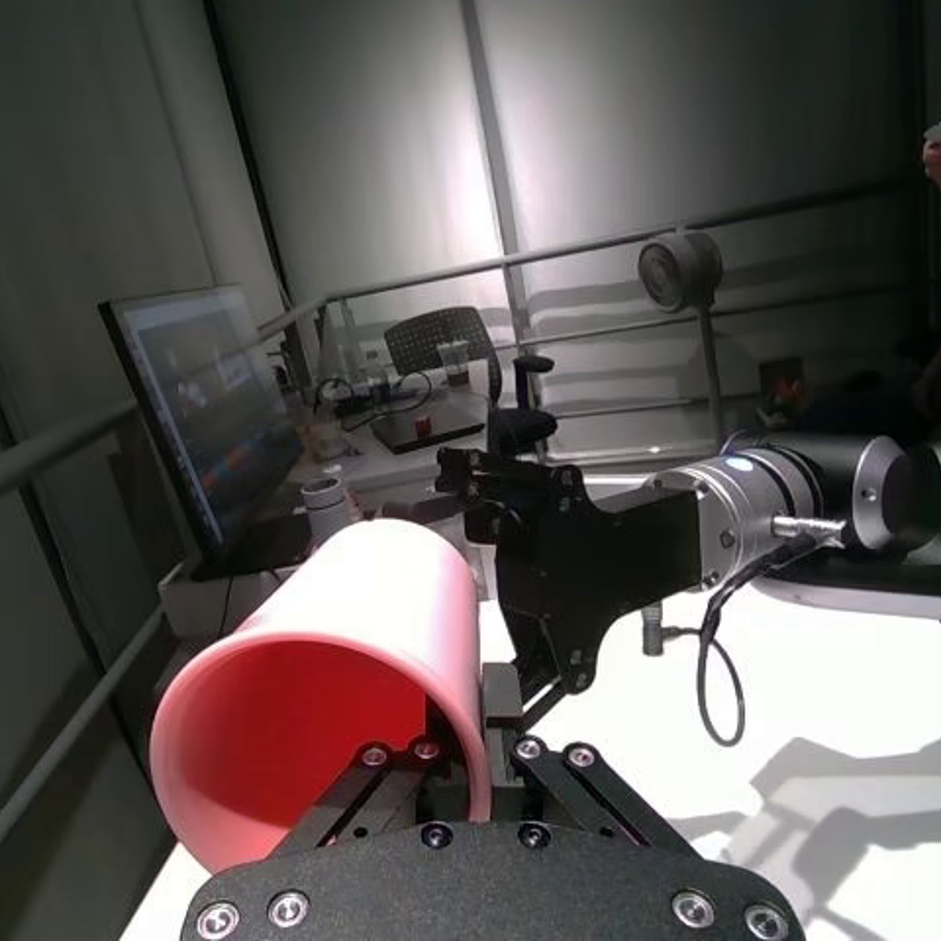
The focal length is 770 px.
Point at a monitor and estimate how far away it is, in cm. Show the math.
Position in the image: (200, 402)
Opposite edges: (168, 295), (258, 511)
Apparent size = sqrt((258 - 168)**2 + (511 - 295)**2) = 234 px
Actual size ~ 34.8 cm
Depth = focal length * actual size / apparent size = 770 * 34.8 / 234 = 114.5 cm
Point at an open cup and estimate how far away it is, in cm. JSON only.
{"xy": [332, 687], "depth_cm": 20.3}
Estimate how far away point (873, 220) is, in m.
2.845
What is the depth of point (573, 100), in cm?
288.6
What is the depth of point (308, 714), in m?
0.195
